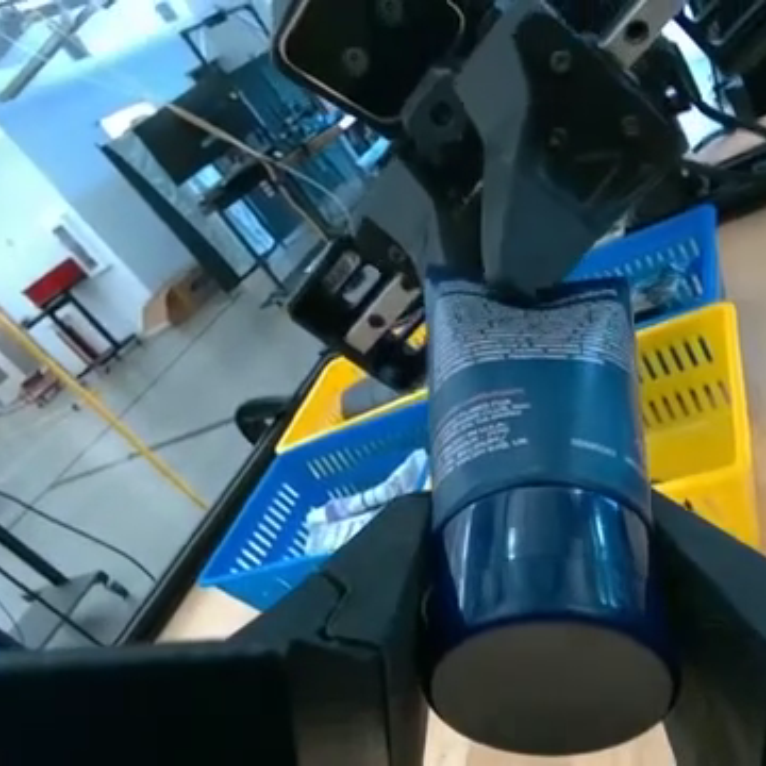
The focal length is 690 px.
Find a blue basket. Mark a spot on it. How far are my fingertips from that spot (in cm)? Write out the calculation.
Where the fingertips would meet: pixel (533, 512), depth ≈ 11.0 cm
Blue basket: pixel (332, 467), depth ≈ 45.5 cm
Forward = object depth - fingertip depth = 45.5 - 11.0 = 34.5 cm
Right of the fingertips ≈ -10.0 cm
Down from the fingertips ≈ 3.0 cm
Straight-line distance = √(forward² + right² + down²) = √(34.5² + (-10.0)² + 3.0²) = 36.0 cm
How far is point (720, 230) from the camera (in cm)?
49.4
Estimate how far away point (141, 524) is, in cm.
328.0
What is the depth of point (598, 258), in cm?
43.8
